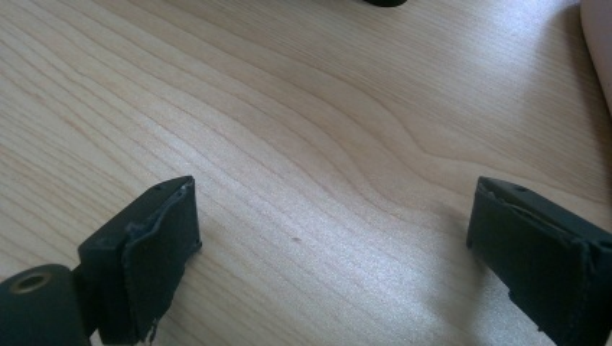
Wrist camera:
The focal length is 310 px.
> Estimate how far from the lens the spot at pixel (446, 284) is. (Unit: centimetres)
That's 9.4 centimetres.
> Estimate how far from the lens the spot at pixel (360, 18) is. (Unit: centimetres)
That's 15.0 centimetres.
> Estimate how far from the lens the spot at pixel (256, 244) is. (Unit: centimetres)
That's 10.0 centimetres.
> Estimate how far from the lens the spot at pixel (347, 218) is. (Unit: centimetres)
That's 10.4 centimetres.
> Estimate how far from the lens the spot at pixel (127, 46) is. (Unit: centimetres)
That's 14.1 centimetres.
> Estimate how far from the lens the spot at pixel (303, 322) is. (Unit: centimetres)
That's 8.9 centimetres.
